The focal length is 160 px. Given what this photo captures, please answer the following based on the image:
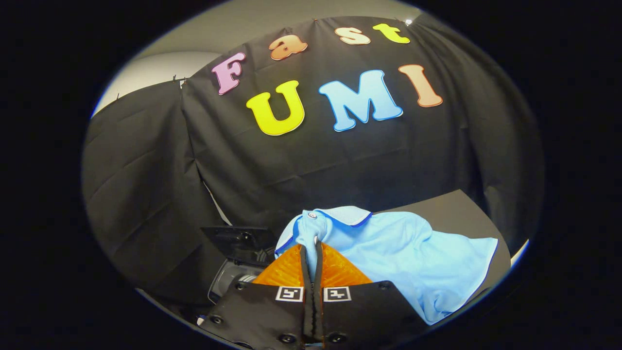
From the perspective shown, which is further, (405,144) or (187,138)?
(187,138)

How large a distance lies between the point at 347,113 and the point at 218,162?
2.661 ft

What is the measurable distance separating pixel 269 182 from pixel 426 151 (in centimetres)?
90.2

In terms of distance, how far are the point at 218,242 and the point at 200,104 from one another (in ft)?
3.227

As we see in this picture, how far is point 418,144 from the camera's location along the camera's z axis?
66.5cm

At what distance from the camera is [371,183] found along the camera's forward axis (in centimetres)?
82.8

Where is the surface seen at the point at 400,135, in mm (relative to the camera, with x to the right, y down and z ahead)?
(415, -260, 676)

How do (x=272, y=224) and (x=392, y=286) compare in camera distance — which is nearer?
(x=392, y=286)

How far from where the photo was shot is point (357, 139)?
75.1cm

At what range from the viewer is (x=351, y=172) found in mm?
834

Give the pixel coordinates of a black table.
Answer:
(452, 213)

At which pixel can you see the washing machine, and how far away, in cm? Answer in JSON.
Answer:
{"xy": [237, 264], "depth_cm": 51.4}

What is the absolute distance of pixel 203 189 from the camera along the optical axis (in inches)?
32.84

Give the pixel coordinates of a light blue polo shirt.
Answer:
[403, 262]

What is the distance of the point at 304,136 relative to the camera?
81.0 cm

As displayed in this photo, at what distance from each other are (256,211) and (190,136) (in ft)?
2.453

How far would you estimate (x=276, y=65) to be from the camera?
25.68 inches

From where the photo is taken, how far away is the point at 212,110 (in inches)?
29.89

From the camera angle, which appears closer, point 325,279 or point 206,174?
point 325,279

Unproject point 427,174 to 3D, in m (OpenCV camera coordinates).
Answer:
(0.612, -0.045, 0.715)
